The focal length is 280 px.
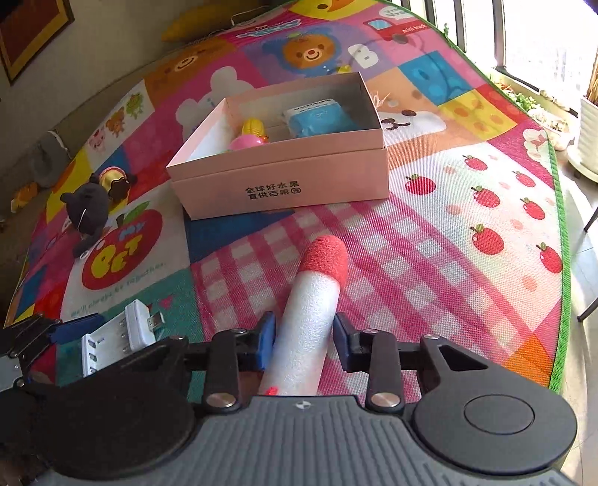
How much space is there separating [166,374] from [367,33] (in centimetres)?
52.7

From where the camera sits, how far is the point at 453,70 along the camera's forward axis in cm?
34.6

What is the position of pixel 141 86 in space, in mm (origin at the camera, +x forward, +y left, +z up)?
(433, 335, 346)

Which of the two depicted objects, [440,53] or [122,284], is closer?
[122,284]

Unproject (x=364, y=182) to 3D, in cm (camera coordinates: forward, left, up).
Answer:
(22.5, -5.2, 5.8)

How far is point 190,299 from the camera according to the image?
210 mm

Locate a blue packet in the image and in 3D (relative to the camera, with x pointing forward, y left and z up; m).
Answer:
[317,119], at (0.276, -0.017, 0.142)

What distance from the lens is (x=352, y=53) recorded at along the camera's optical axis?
364mm

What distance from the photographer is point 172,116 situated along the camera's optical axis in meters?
0.417

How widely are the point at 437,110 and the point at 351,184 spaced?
0.250 metres

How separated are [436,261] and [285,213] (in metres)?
0.137

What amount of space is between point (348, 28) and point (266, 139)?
11.34 inches

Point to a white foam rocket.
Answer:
(310,310)

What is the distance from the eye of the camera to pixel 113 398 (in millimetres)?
48

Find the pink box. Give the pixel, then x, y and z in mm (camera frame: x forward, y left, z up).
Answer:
(284, 183), at (232, 15, 58)

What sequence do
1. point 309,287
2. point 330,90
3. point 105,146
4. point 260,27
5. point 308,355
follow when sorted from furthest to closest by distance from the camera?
1. point 260,27
2. point 105,146
3. point 330,90
4. point 309,287
5. point 308,355

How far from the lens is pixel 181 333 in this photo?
0.189 metres

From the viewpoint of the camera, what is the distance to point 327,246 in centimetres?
15.9

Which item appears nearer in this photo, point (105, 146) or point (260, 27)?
point (105, 146)

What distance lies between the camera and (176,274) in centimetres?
23.2
